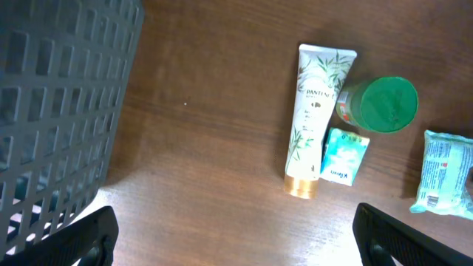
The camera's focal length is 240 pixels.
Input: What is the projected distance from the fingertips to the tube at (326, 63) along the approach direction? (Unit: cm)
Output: 26.4
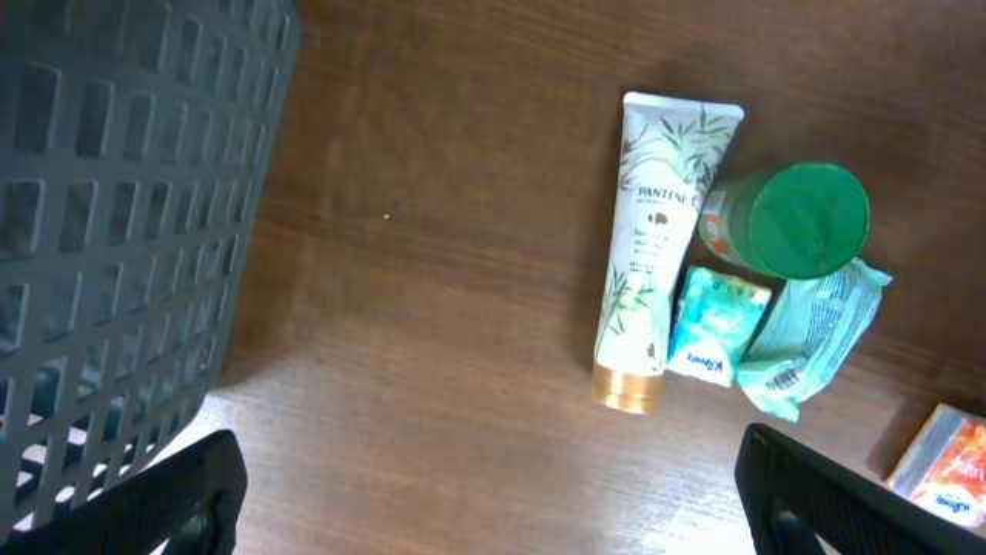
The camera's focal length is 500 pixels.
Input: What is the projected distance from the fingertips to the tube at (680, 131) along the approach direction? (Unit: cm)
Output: 26.5
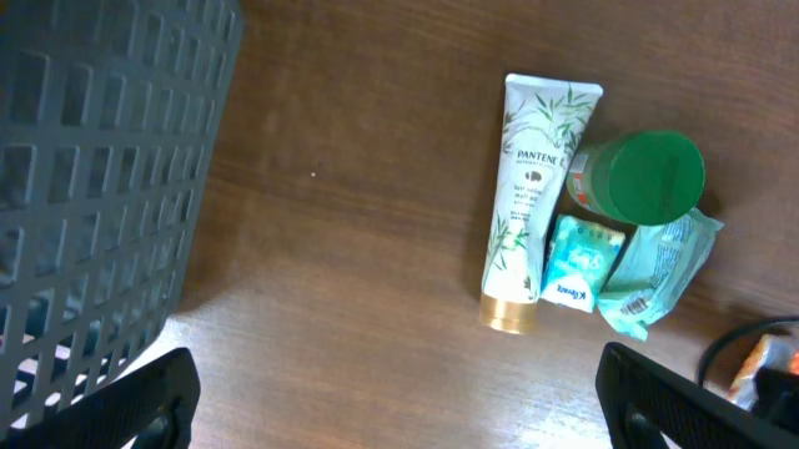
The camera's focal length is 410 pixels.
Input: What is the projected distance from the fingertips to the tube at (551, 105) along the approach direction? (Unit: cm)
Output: 26.5
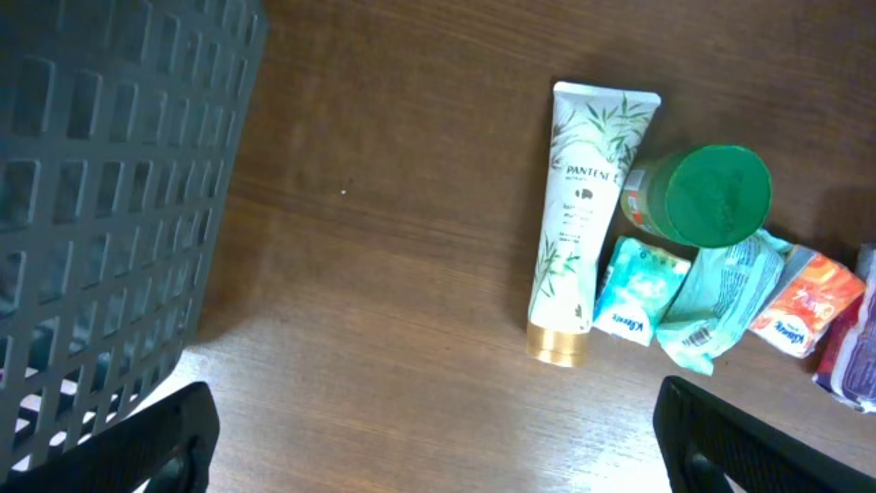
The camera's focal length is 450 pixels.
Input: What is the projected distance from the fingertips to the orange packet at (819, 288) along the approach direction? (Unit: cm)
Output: 19.4
